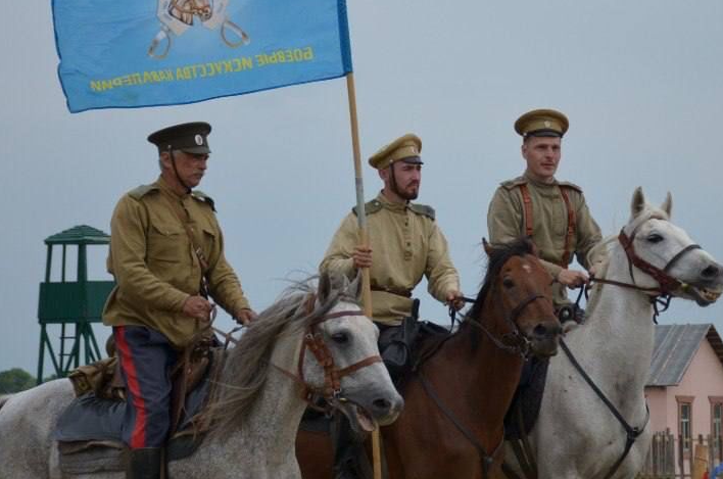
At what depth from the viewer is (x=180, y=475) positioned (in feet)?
27.7

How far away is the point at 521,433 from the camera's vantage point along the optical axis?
993cm

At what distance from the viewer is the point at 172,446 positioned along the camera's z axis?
27.9 feet

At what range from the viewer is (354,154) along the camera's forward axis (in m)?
9.65

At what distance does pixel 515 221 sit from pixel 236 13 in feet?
8.77

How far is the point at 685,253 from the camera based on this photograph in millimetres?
9593

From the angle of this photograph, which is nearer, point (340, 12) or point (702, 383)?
point (340, 12)

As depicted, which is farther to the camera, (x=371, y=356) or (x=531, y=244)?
(x=531, y=244)

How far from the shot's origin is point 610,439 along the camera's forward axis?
9.68 meters

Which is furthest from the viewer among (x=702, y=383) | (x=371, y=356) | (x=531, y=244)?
(x=702, y=383)

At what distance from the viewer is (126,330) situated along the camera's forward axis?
8.80 meters

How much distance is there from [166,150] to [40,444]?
200 cm

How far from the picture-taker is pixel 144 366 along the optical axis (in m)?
8.70

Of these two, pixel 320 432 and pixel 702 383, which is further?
pixel 702 383

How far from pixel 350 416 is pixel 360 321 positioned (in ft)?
1.74

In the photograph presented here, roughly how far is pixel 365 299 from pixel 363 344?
1125 millimetres

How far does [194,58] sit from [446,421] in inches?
110

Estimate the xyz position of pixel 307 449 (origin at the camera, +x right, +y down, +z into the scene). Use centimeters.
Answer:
(-36, 141, 976)

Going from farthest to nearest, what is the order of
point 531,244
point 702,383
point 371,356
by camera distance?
1. point 702,383
2. point 531,244
3. point 371,356

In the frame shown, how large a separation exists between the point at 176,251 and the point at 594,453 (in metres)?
3.10

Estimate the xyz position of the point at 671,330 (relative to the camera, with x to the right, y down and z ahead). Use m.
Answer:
(9.50, 2.79, 44.10)

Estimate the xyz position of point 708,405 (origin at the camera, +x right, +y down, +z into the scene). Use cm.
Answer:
(1067, 513, 4418)

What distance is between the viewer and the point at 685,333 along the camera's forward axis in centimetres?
4321
